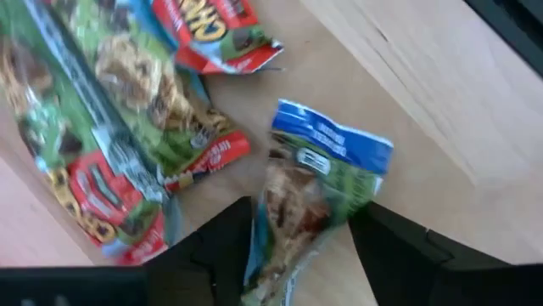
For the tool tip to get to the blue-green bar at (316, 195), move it 0in right, 1in up and 1in back.
